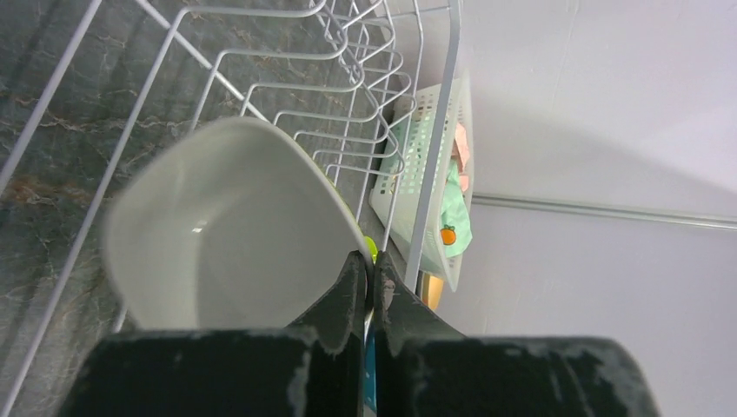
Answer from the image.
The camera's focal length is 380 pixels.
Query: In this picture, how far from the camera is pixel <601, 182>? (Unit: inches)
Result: About 34.7 inches.
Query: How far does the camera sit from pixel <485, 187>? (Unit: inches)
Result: The depth is 42.0 inches.
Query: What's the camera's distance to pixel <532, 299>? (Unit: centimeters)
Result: About 101.6 centimeters from the camera.
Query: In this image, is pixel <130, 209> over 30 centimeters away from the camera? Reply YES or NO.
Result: NO
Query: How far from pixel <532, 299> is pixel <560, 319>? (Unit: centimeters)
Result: About 8.2 centimeters, straight-line.
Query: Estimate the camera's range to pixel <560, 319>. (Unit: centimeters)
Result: Depth: 98.4 centimeters.
